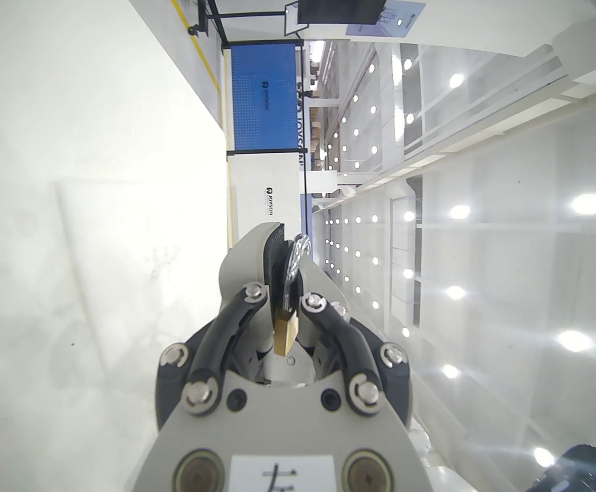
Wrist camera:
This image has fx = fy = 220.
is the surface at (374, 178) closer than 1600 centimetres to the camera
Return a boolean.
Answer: True
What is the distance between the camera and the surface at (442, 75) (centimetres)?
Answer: Around 583.3 centimetres.
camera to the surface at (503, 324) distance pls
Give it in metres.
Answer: Around 4.867 metres.
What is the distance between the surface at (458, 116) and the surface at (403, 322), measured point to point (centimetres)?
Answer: Around 645.9 centimetres.
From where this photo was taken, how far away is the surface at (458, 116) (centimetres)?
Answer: Around 555.5 centimetres.
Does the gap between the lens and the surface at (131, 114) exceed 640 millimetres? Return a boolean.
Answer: False
